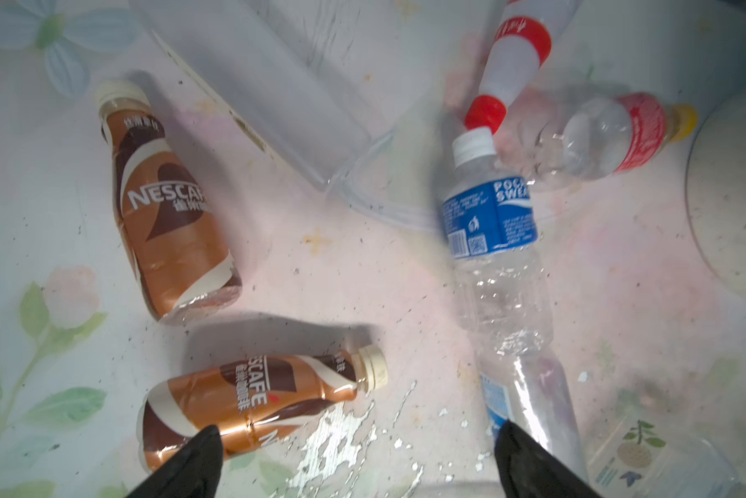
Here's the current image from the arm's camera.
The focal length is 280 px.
| TCP lateral offset to the yellow cap at <686, 112> (cm) | right 28.5 |
| fingers-to-yellow cap at <686, 112> vertical offset, gripper frame (cm) | up 9.2 |
| the yellow cap at <686, 112> forward separation from fingertips along the tool axis (cm) | 21.3 |
